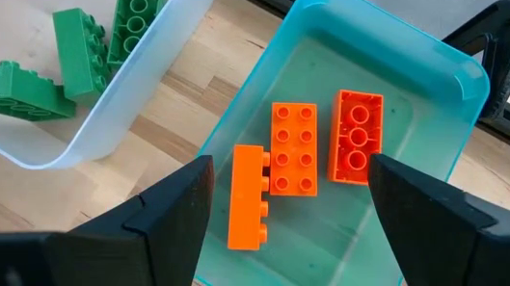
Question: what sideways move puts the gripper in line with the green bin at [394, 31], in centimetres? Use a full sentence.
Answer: The lateral shift required before the jaws line up with the green bin at [394, 31] is 7.3 cm right.

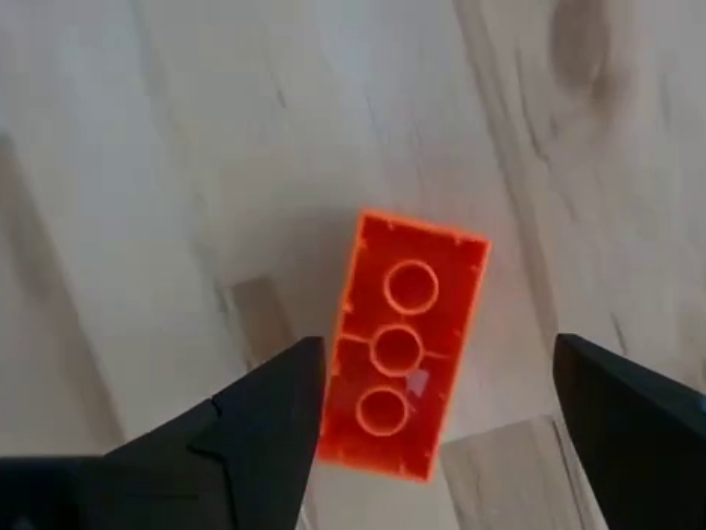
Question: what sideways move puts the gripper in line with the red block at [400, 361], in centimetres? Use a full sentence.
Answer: The lateral shift required before the jaws line up with the red block at [400, 361] is 1.0 cm left.

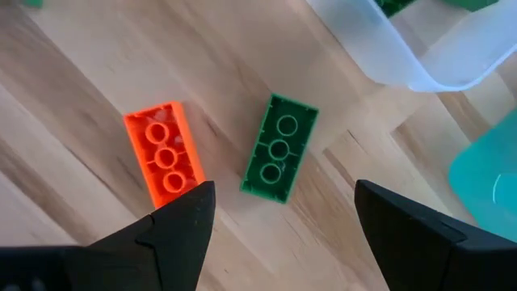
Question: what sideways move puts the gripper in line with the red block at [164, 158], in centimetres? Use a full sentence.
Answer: The lateral shift required before the jaws line up with the red block at [164, 158] is 7.3 cm left.

